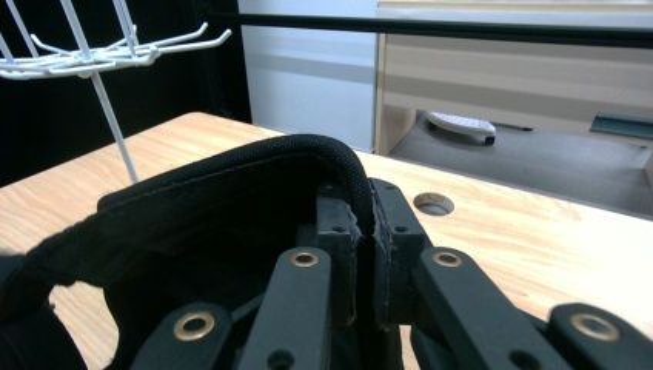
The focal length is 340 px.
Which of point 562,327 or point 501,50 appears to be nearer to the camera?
point 562,327

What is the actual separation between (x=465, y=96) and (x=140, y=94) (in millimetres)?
1289

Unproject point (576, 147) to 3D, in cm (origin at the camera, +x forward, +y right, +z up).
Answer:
(169.7, 128.2, 19.1)

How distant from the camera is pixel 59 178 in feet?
1.65

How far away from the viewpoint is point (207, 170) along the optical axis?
0.12 m

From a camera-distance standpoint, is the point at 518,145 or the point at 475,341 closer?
the point at 475,341

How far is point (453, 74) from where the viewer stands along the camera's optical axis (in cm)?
128.3

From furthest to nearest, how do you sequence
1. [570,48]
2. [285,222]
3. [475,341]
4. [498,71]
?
1. [498,71]
2. [570,48]
3. [285,222]
4. [475,341]

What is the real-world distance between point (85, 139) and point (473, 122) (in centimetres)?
172.5

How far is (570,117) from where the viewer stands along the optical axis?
115.5 centimetres

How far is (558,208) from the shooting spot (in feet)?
1.33

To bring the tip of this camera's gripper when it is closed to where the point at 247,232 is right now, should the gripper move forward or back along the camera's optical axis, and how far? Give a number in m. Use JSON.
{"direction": "forward", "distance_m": 0.033}

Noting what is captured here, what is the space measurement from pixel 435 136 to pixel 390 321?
1890 mm

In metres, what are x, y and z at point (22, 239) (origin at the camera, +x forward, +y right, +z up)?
(0.385, -0.351, -0.064)

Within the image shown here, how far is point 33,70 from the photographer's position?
197mm

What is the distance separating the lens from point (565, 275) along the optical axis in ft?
1.04

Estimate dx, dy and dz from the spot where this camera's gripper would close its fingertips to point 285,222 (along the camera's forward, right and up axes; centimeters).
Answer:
(2.8, -2.6, -0.9)

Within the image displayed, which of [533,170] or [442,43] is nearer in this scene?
[442,43]

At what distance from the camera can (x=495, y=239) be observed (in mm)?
362

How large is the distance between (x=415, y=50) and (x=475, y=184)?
1012mm

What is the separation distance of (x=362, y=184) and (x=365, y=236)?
0.050ft

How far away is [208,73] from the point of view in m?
1.54

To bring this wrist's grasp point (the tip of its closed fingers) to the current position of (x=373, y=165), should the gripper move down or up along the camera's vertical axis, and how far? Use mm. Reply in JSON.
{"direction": "up", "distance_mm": 35}

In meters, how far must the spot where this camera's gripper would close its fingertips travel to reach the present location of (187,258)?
0.09

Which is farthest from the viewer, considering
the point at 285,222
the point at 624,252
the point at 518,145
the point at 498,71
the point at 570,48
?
the point at 518,145

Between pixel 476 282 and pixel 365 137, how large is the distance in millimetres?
1536

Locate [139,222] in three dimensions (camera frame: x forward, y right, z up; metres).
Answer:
(0.125, -0.070, -0.014)
